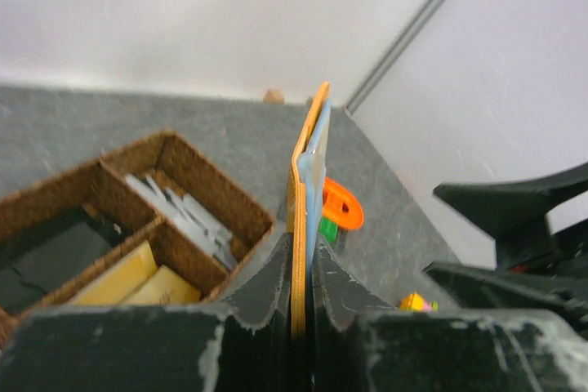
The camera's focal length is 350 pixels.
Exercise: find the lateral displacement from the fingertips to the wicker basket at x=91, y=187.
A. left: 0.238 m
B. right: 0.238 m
A
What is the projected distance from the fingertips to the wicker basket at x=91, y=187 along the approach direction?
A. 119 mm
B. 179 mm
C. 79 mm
B
